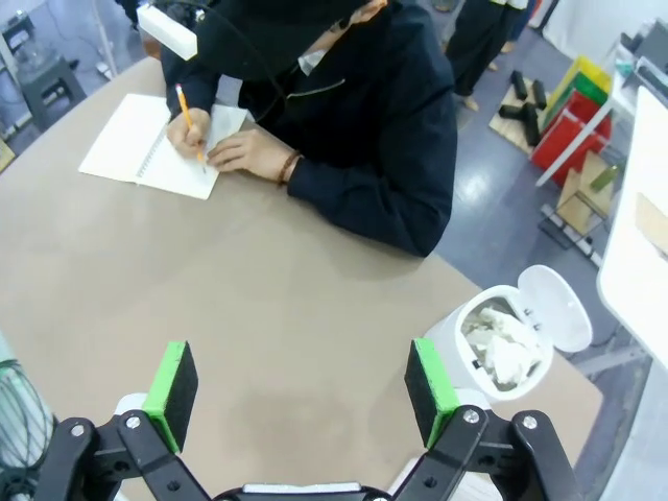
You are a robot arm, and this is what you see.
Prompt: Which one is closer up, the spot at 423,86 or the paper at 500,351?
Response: the paper at 500,351

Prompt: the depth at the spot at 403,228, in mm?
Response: 529 mm

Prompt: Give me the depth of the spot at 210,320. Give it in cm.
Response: 51 cm

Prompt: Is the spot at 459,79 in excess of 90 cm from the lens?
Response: yes

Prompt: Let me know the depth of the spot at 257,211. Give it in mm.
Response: 592 mm

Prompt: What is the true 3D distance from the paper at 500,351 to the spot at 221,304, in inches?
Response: 15 in

